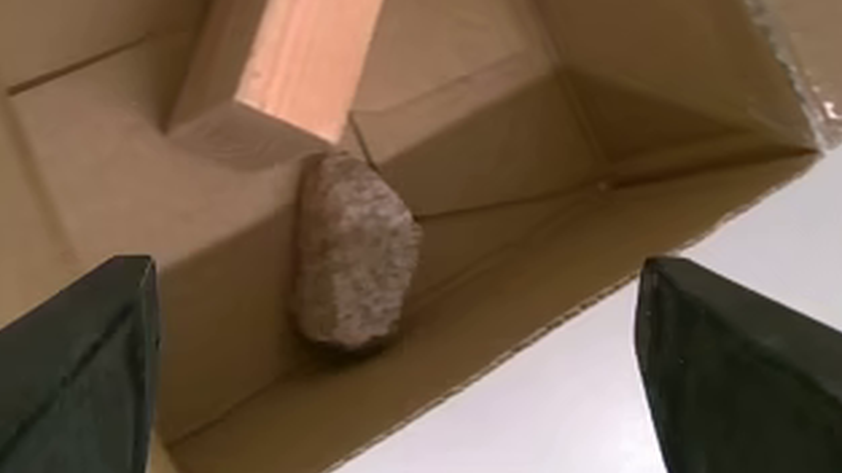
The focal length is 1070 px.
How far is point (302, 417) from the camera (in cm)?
30.5
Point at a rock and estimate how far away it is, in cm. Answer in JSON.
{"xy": [361, 237], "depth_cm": 35.1}
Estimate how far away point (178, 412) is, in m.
0.346
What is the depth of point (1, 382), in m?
0.076
